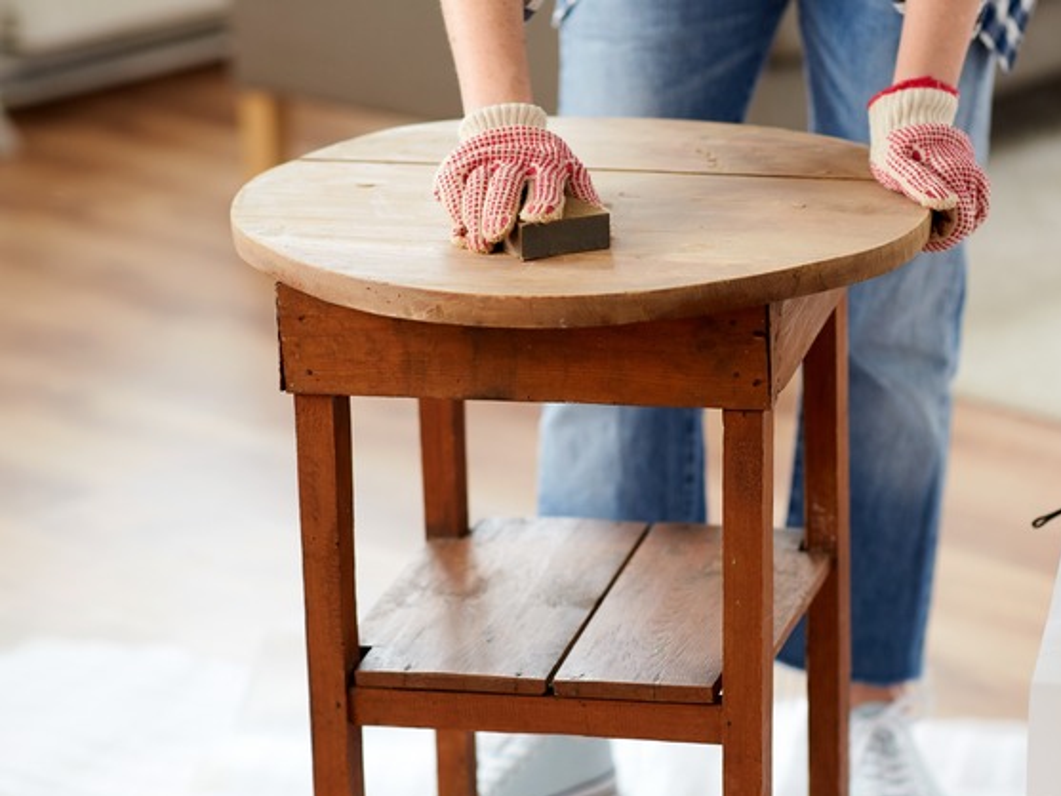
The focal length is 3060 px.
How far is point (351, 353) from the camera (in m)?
2.322
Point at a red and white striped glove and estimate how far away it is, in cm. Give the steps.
Position in the image: (928, 157)
Edge pixels: (894, 84), (964, 237)
Size in pixels = √((964 - 894)² + (237 - 84)²) = 168 px
Real size ≈ 13.5 cm
Distance from the camera = focal length · real size / size in pixels = 3060 · 13.5 / 168 = 245.9 cm
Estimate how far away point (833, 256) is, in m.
2.285
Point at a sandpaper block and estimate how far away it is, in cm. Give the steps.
Position in the image: (562, 233)
Edge pixels: (505, 248), (608, 221)
Size in pixels = √((608 - 505)² + (248 - 221)²) = 106 px
Real size ≈ 8.0 cm
Distance from the camera = focal length · real size / size in pixels = 3060 · 8.0 / 106 = 230.9 cm
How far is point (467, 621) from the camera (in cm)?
251.6
